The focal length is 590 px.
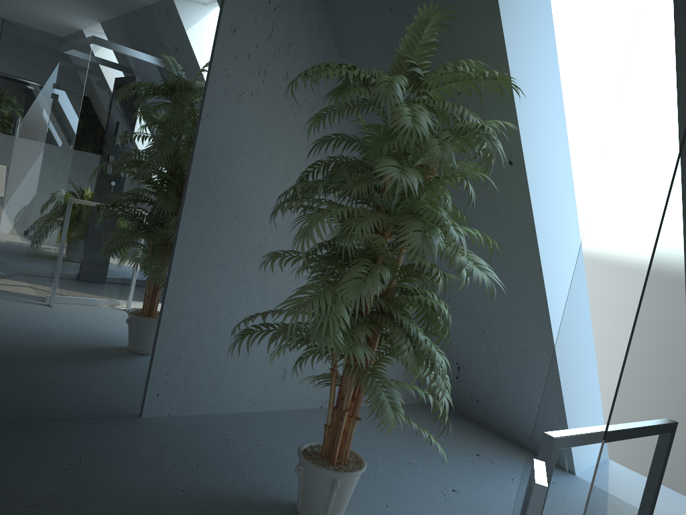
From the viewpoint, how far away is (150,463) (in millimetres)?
2542

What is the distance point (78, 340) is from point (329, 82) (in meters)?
1.84

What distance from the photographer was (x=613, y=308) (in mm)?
647

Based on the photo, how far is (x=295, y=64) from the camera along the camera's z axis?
3.11 m

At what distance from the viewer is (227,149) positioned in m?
2.98

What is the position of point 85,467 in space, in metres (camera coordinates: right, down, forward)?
(-1.04, 0.85, 2.40)

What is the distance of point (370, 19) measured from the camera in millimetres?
2937

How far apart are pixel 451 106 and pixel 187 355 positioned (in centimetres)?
186

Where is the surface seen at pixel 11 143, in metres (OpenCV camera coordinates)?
(-1.35, -0.46, 2.42)

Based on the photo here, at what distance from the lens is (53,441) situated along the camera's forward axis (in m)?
2.55

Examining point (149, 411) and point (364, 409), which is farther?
point (364, 409)

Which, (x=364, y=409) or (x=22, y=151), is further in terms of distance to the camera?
(x=364, y=409)

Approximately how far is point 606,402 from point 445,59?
2.31 metres

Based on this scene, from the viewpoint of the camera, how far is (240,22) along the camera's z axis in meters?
2.89

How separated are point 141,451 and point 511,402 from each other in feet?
7.18

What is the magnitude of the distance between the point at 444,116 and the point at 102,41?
149 cm

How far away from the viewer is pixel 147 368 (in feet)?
9.75

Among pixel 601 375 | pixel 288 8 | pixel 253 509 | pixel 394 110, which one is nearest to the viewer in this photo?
pixel 601 375

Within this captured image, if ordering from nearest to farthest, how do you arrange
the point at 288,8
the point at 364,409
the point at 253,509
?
1. the point at 253,509
2. the point at 288,8
3. the point at 364,409

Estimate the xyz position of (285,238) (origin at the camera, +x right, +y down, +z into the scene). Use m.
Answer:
(-0.32, -0.11, 3.29)

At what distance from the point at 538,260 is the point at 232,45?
5.94 feet

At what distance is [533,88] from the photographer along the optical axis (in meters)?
2.58

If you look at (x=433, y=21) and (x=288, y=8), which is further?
(x=288, y=8)
